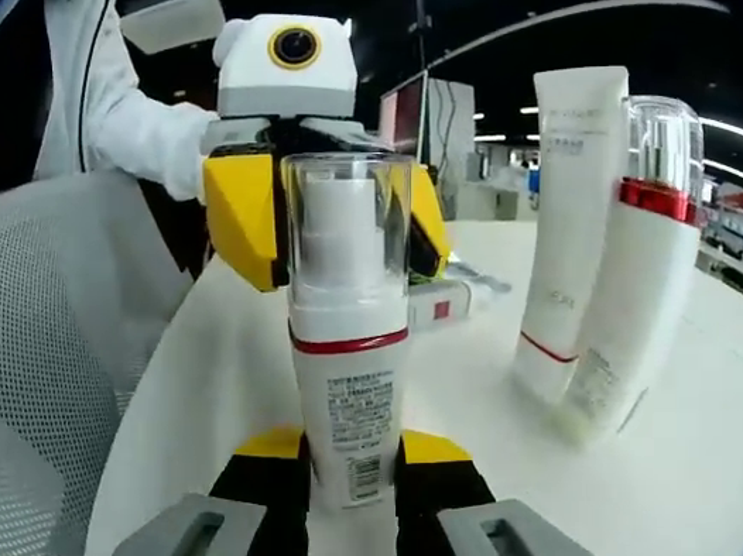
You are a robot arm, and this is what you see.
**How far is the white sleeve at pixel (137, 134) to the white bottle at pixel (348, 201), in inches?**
13.0 inches

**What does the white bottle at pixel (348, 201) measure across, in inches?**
1.1 inches

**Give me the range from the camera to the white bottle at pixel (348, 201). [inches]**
2.3 inches

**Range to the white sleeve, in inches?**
8.9 inches

